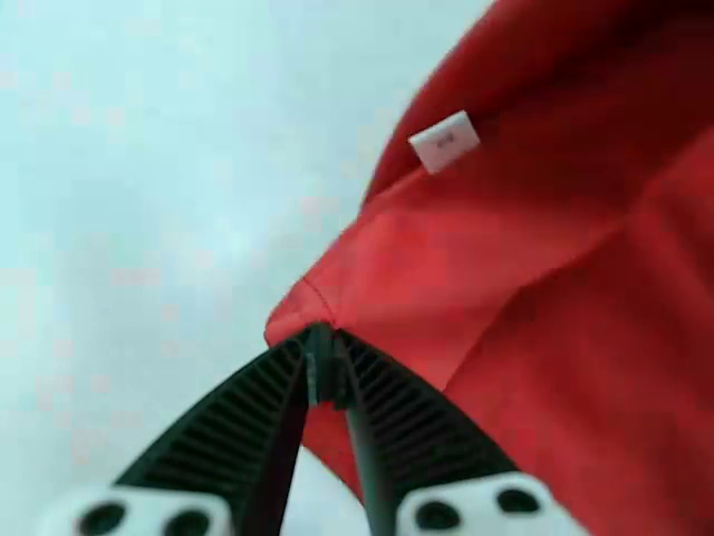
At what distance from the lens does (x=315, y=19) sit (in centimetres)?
19.6

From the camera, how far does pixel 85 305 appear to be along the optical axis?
0.232 m

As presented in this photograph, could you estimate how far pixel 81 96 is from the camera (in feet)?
0.738

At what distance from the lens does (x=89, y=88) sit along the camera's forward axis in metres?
0.224

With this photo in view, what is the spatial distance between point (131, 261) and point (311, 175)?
0.302 feet

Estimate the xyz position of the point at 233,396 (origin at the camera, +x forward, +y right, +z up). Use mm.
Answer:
(102, -25, -26)

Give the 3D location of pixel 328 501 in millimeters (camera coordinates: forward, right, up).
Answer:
(209, -12, -96)

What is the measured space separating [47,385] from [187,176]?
124mm

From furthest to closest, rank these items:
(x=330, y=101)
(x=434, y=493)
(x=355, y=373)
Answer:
(x=330, y=101)
(x=355, y=373)
(x=434, y=493)

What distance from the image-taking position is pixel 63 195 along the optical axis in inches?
9.10

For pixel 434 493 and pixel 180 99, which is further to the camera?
pixel 180 99

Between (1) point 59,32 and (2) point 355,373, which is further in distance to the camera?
(1) point 59,32

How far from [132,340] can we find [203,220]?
6.5 centimetres

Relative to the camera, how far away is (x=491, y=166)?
0.593ft

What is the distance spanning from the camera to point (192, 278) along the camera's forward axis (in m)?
0.218

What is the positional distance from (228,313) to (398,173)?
3.67 inches

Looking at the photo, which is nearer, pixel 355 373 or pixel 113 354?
pixel 355 373

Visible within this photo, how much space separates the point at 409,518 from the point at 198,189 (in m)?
0.175

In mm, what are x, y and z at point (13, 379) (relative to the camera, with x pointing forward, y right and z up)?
(245, -167, -54)

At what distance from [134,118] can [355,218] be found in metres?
0.109

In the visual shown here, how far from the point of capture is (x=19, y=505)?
0.250 metres

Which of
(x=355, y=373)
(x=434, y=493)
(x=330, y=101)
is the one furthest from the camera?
(x=330, y=101)

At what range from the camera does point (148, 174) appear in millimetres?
219
